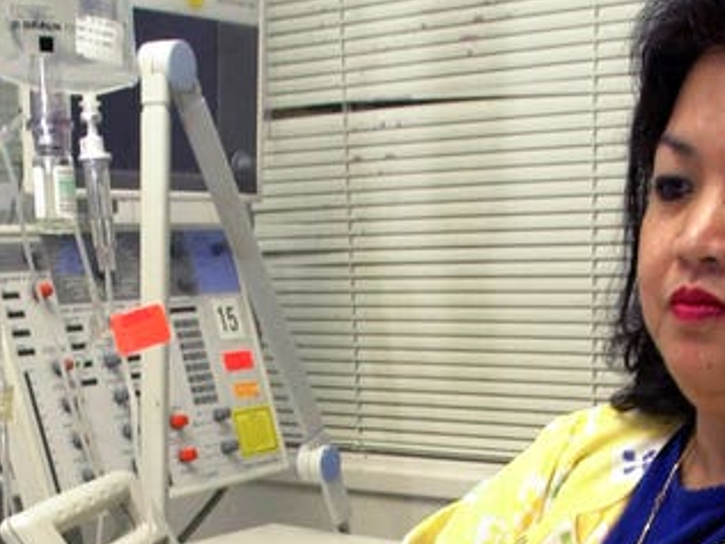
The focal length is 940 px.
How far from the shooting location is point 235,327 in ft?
6.83

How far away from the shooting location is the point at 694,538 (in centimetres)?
103

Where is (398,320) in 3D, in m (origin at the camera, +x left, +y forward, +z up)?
(-0.09, 2.37, -0.12)

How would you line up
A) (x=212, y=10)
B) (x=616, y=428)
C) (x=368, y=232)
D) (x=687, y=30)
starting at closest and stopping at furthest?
(x=687, y=30)
(x=616, y=428)
(x=212, y=10)
(x=368, y=232)

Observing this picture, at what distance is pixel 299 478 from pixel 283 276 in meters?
0.56

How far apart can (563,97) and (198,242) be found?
0.88m

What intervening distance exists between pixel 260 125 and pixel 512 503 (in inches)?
47.1

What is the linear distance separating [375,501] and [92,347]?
0.92m

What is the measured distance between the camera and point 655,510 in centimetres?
111

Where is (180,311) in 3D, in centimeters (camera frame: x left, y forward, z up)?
(39, 201, -8)

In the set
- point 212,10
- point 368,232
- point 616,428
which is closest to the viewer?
point 616,428

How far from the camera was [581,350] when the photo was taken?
2140 mm

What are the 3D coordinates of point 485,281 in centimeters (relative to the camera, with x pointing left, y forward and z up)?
(-29, 224, -2)

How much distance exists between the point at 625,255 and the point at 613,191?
0.78 metres

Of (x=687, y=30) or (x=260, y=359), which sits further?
(x=260, y=359)

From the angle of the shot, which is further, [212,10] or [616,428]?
[212,10]

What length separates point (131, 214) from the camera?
2047mm

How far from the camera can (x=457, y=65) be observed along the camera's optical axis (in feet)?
7.29

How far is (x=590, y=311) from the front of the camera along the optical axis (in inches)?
83.0

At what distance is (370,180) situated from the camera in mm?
2375

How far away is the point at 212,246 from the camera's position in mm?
2106

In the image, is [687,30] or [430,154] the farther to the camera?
[430,154]

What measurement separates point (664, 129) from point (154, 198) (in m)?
0.82
